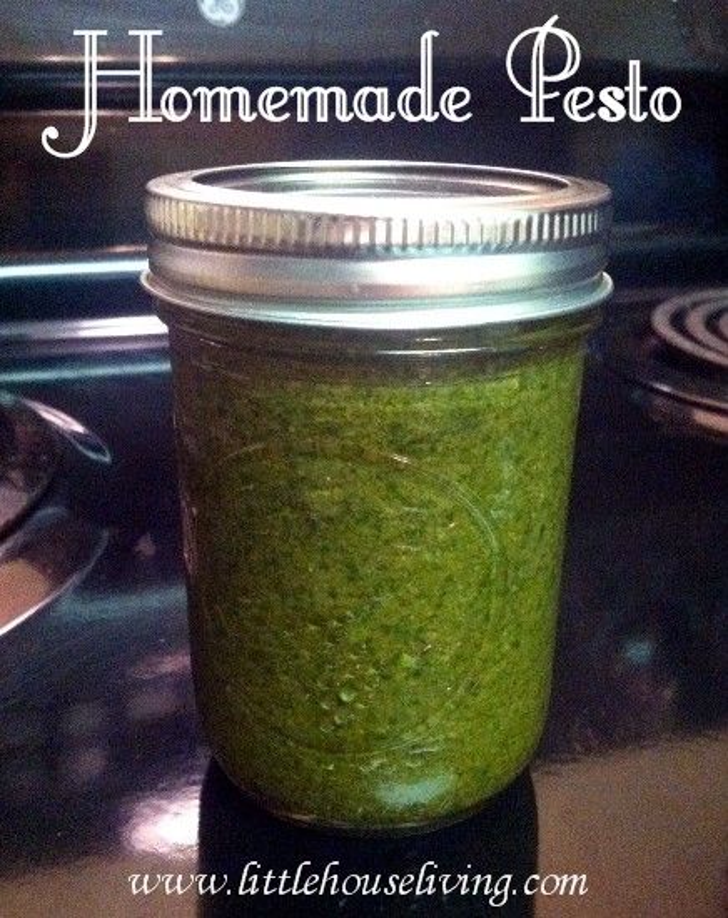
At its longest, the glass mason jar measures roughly 10 cm.
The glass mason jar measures 6 cm across.
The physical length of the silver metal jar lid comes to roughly 7 cm.
